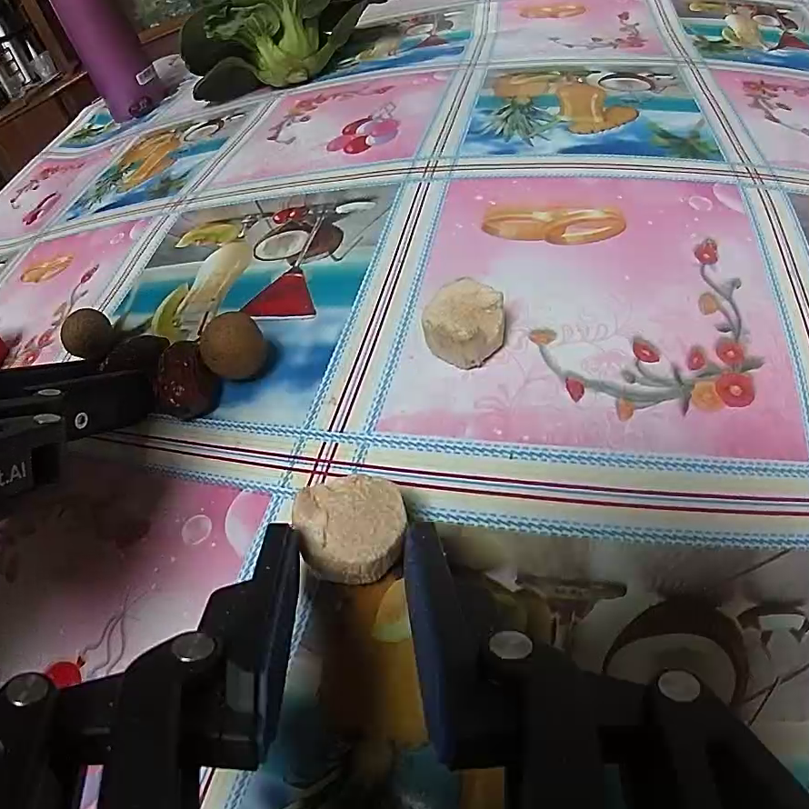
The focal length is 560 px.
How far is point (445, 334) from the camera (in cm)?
15.4
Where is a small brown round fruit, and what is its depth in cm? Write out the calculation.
Pixel: (233, 344)
Edges: (233, 311), (233, 379)
Apparent size = 379 - 311 = 68 px
Physical size ~ 2.2 cm
Depth = focal length * physical size / apparent size = 560 * 2.2 / 68 = 18.1 cm
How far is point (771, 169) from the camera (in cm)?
17.6
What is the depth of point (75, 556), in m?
0.158
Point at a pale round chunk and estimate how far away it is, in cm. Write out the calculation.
Pixel: (349, 524)
Edges: (339, 479), (364, 582)
Apparent size = sqrt((364 - 339)**2 + (582 - 479)**2) = 106 px
Physical size ~ 2.5 cm
Depth = focal length * physical size / apparent size = 560 * 2.5 / 106 = 13.2 cm
